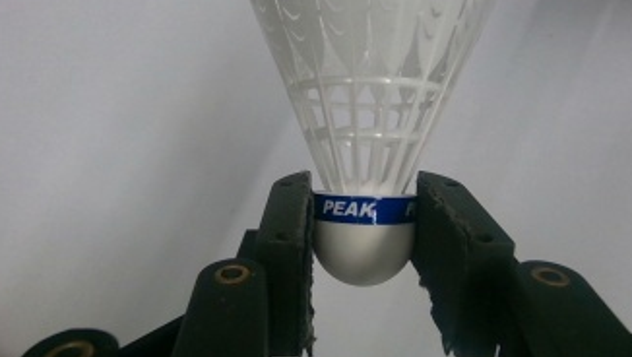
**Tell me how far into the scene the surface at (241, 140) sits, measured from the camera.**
26.5cm

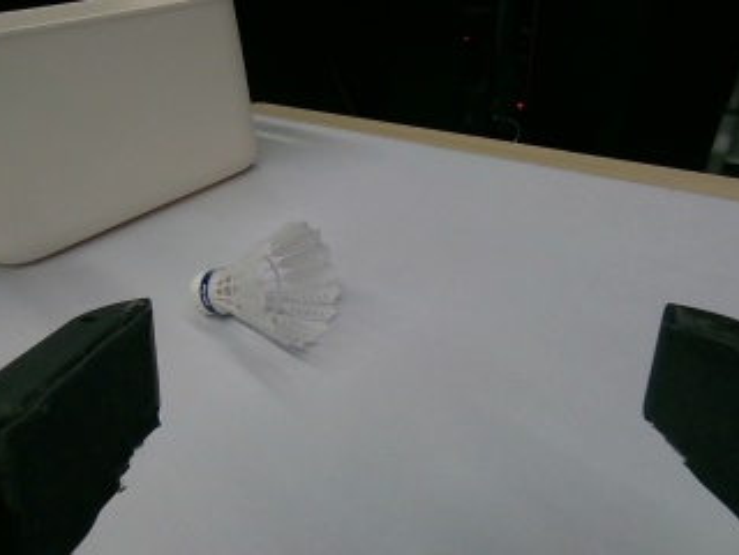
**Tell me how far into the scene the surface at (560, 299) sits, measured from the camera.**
27.5cm

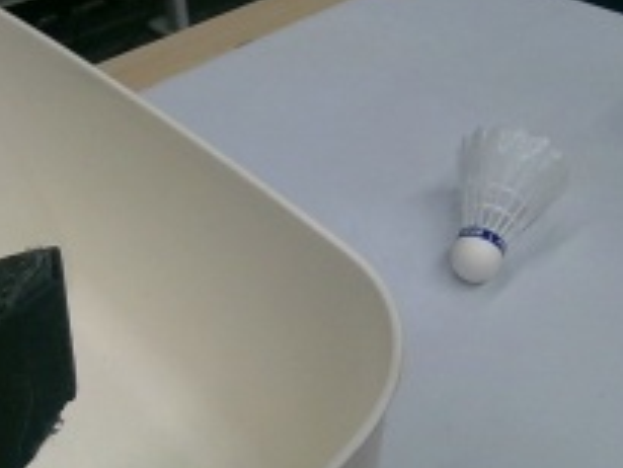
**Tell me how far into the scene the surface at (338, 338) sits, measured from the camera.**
17.0cm

